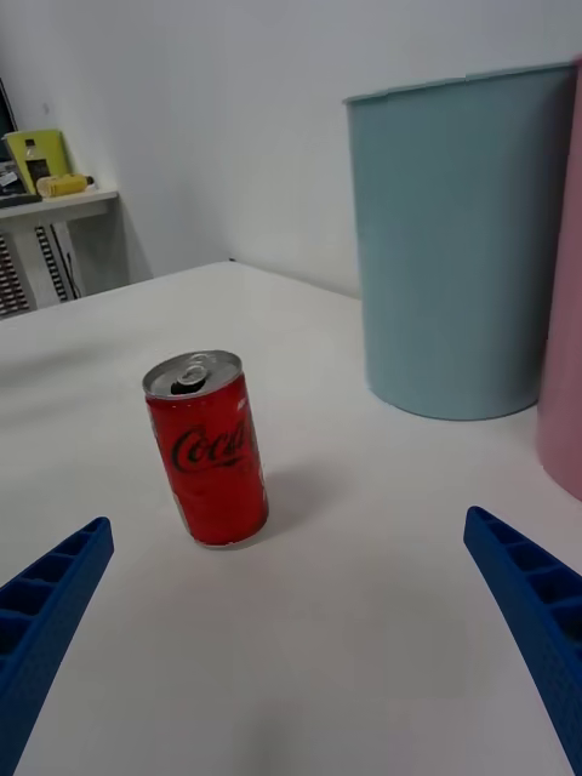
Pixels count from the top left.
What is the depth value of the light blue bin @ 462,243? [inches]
~11.6 inches

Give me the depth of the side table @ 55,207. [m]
~1.410 meters

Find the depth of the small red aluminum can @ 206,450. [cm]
~23.9 centimeters

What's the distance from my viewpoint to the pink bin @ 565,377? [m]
~0.265 meters

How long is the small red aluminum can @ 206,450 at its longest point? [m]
~0.111 meters

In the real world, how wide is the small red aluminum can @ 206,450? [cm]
~5.1 centimeters

